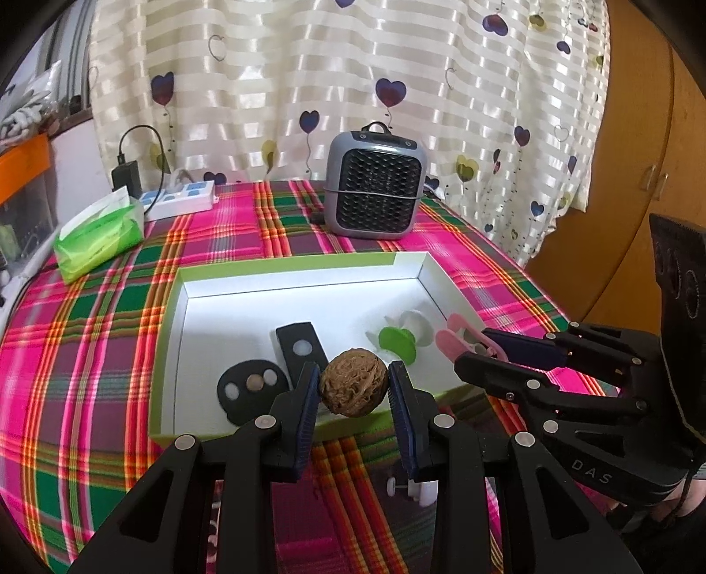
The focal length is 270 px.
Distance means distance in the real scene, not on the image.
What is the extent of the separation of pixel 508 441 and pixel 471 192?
70.8 cm

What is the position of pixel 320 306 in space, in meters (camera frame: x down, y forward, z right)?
(0.006, 0.237, -0.028)

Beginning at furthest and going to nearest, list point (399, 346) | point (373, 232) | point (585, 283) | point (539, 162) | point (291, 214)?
point (585, 283)
point (539, 162)
point (291, 214)
point (373, 232)
point (399, 346)

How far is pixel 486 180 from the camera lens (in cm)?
63.9

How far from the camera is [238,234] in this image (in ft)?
1.015

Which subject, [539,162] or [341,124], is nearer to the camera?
[341,124]

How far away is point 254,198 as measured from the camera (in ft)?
1.321

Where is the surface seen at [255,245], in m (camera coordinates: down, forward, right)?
(-0.063, 0.296, -0.112)

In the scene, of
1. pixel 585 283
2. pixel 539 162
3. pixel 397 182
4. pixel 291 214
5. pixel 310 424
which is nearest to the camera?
pixel 310 424

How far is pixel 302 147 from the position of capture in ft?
1.438

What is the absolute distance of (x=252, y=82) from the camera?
33.6 centimetres

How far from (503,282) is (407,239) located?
143mm

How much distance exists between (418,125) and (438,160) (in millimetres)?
100

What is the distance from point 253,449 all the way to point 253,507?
0.020m

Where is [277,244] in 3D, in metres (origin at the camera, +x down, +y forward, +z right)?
(-0.064, 0.303, -0.087)

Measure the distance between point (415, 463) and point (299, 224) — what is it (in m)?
0.324

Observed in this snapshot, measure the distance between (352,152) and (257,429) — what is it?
277 mm

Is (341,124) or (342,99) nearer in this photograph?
(342,99)

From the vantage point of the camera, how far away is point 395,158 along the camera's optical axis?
0.884 ft

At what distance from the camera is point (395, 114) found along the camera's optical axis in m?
0.461

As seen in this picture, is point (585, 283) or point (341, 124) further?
point (585, 283)

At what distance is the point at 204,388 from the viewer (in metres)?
0.160

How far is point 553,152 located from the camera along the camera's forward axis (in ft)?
1.771
